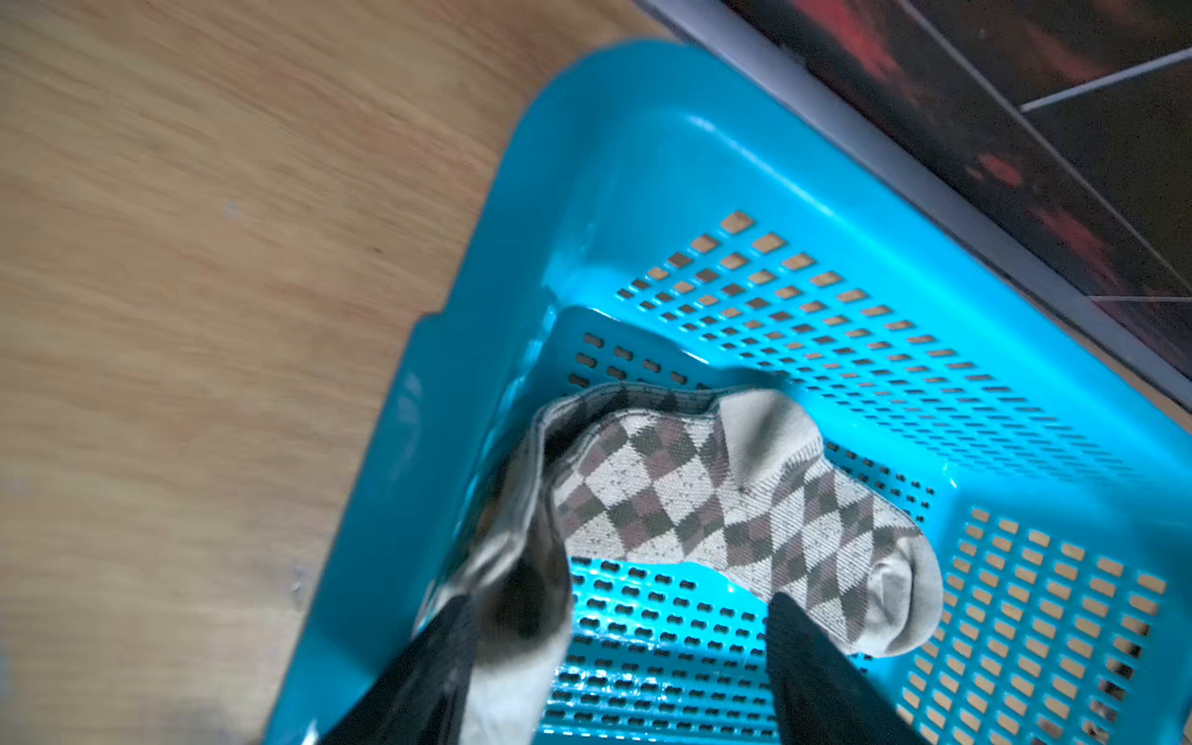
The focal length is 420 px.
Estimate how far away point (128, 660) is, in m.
0.148
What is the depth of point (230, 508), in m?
0.152
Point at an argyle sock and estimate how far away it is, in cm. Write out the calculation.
Location: (701, 477)
Edge pixels: (727, 576), (791, 399)
Apparent size = sqrt((791 - 727)**2 + (576 - 399)**2) = 188 px
Actual size ~ 8.5 cm
Depth = focal length * actual size / apparent size = 420 * 8.5 / 188 = 19.0 cm
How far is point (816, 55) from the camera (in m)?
0.209
